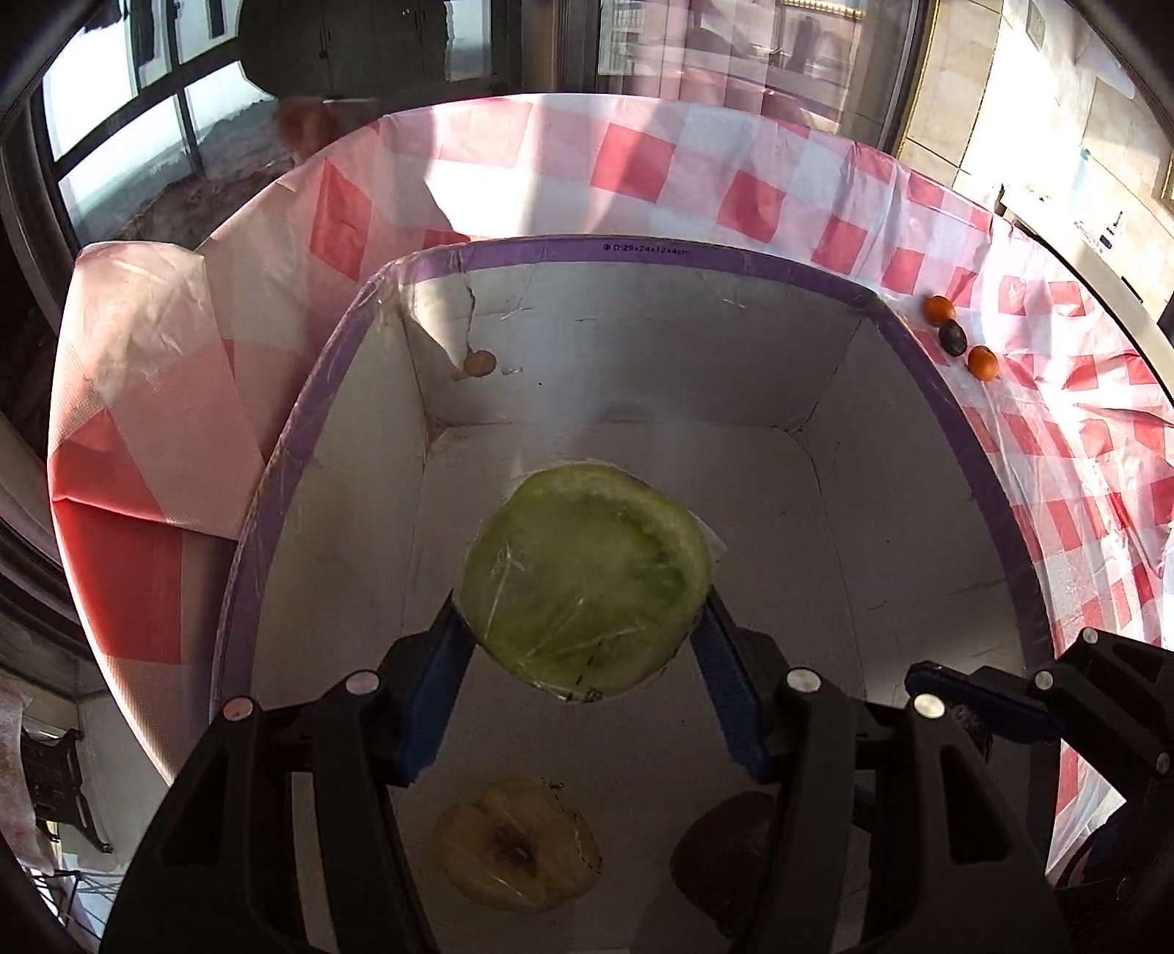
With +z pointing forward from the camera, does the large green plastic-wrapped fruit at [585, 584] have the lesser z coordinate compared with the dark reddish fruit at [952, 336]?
yes
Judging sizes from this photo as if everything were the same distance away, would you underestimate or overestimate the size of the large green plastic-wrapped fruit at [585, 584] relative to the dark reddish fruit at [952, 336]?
overestimate
